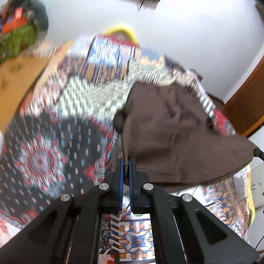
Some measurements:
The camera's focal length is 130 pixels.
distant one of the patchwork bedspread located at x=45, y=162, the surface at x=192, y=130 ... the surface at x=192, y=130
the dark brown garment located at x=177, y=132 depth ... 266 mm
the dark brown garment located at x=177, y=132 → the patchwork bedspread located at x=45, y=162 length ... 272 mm
